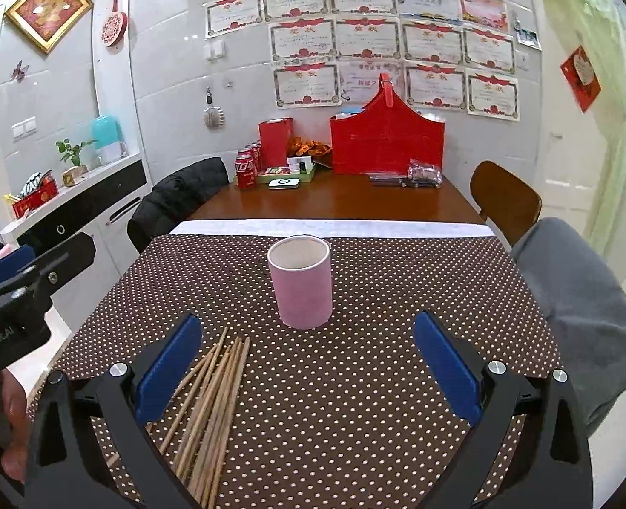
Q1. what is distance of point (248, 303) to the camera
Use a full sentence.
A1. Point (248, 303) appears at a camera distance of 41.8 cm.

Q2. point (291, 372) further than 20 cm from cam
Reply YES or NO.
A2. YES

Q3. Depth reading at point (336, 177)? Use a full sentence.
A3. The distance from the camera to point (336, 177) is 90.0 cm.

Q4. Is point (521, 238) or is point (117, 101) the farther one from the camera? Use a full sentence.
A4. Measured from the camera, the farther of point (521, 238) and point (117, 101) is point (117, 101).

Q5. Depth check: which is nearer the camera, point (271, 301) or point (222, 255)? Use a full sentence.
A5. Comparing point (271, 301) with point (222, 255), the nearer to the camera is point (271, 301).

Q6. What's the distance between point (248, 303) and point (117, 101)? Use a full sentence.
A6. The segment joining point (248, 303) and point (117, 101) has a length of 150.9 cm.

